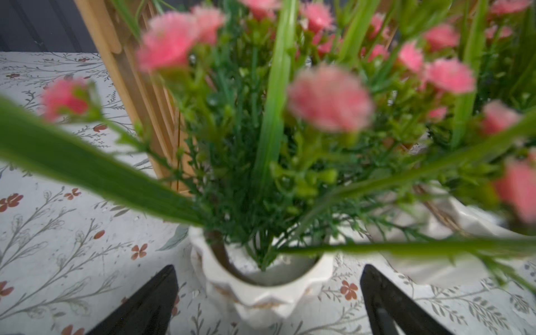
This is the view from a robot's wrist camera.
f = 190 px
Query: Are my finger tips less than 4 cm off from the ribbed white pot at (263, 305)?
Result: yes
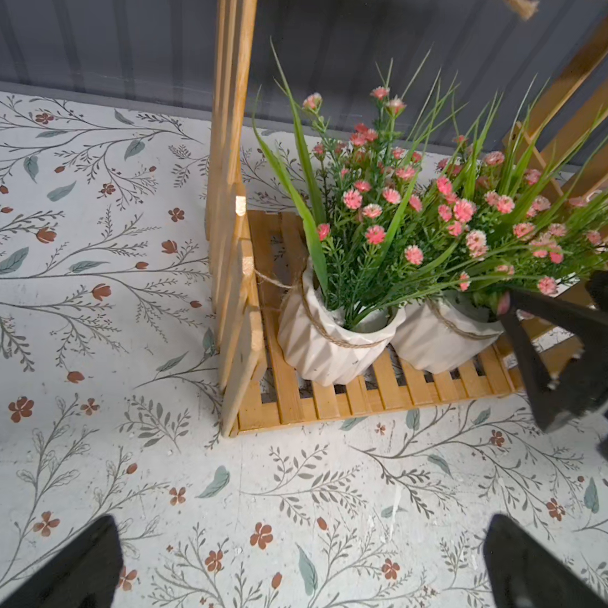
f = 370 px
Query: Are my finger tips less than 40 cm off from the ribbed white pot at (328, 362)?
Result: yes
